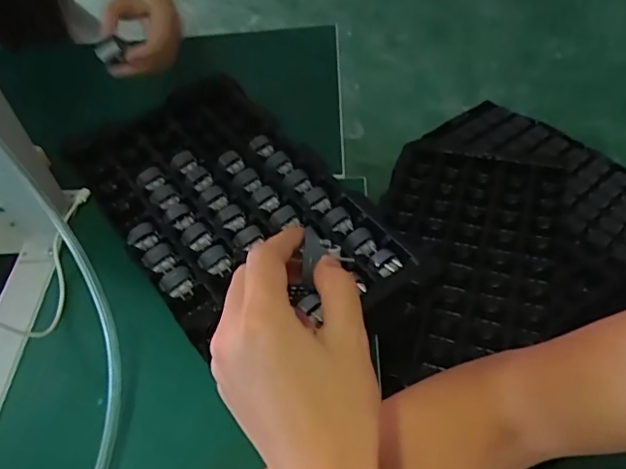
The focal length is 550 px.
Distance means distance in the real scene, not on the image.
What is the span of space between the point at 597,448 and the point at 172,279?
33.4 centimetres

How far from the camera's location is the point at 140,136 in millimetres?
587

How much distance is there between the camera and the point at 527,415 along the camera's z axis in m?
0.324

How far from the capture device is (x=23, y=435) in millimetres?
424

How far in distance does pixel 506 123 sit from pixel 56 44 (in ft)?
2.172

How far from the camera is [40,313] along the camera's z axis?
0.491m

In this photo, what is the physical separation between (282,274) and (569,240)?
0.475 meters

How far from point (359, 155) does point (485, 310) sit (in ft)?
3.714

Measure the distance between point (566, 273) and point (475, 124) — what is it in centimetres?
29.9

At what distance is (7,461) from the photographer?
41.3 centimetres

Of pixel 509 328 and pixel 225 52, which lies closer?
pixel 509 328

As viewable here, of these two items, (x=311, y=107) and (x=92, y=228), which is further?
(x=311, y=107)

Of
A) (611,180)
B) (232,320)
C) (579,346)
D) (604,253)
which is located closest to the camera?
(232,320)

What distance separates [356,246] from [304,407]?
249 mm

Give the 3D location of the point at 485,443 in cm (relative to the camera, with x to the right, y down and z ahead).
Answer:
(10.3, 12.5, 33.1)

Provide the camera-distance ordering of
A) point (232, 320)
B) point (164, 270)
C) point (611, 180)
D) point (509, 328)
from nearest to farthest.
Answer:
point (232, 320) < point (164, 270) < point (509, 328) < point (611, 180)

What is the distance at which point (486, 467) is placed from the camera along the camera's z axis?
1.106 ft

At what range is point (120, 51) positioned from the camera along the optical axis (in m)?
0.509

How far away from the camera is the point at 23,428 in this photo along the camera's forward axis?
425mm

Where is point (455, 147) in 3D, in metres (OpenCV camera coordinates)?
(0.186, -0.113, 0.717)

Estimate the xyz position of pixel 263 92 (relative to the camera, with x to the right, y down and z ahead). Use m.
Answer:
(-0.074, -0.209, 0.815)

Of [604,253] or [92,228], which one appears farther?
[604,253]

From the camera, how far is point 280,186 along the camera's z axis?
533 millimetres
